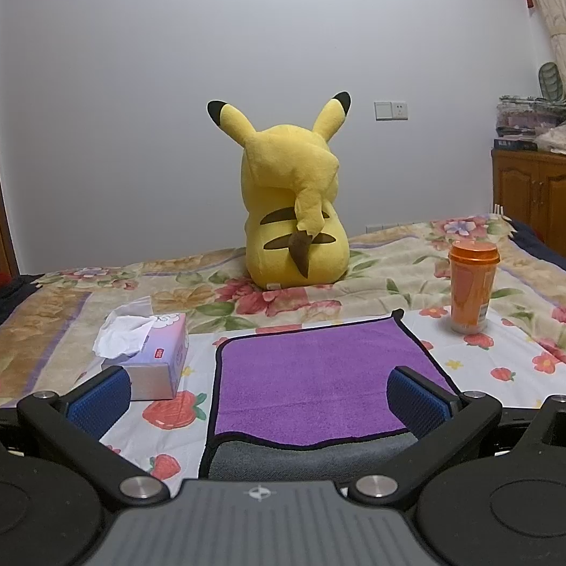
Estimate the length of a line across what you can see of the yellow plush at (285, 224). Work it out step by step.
True span ≈ 36.6 cm
Edge pixels: (279, 125), (290, 287)
Span in pixels = √((290 - 279)² + (287 - 125)²) = 162 px
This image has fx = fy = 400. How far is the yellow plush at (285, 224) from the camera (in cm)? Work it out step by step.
Distance from the camera = focal length × true span / span in pixels = 400 × 36.6 / 162 = 90.4 cm
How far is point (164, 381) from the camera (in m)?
0.48
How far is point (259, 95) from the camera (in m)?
1.73
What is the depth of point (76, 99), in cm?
164.1
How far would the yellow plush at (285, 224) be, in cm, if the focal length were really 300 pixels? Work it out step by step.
Distance from the camera = focal length × true span / span in pixels = 300 × 36.6 / 162 = 67.8 cm
